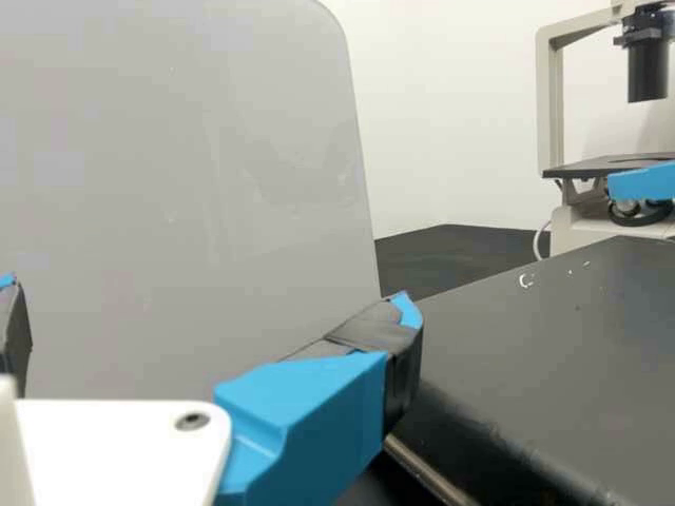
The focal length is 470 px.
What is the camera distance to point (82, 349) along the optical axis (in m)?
0.265

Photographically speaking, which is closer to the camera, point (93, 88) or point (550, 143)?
point (93, 88)

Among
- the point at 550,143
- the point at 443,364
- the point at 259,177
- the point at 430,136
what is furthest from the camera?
the point at 430,136

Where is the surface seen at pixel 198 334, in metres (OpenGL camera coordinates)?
(-0.087, -0.051, -0.303)

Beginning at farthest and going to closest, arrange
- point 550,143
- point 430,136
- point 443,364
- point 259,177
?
point 430,136 → point 550,143 → point 259,177 → point 443,364

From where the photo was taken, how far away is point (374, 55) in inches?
44.29

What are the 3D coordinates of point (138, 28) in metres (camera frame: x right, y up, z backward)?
(-0.109, 0.126, -0.267)

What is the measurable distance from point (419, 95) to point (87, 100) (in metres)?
0.996

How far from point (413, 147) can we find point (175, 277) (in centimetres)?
96.6

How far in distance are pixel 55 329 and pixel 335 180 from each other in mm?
204

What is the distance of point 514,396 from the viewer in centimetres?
19.1

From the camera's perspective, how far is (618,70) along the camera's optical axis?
2.604ft

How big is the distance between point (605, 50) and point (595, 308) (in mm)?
723

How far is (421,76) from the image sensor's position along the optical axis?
1.136m

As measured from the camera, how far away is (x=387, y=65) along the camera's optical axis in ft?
3.709

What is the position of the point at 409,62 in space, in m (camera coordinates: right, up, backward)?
(0.178, 0.457, -1.131)

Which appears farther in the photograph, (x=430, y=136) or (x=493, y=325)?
(x=430, y=136)

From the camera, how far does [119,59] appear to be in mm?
263

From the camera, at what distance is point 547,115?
0.590 m

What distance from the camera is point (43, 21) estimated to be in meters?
0.241

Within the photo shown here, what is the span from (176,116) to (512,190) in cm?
87.8

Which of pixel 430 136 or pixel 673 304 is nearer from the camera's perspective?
pixel 673 304

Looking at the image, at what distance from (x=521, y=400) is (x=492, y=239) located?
78.6 centimetres
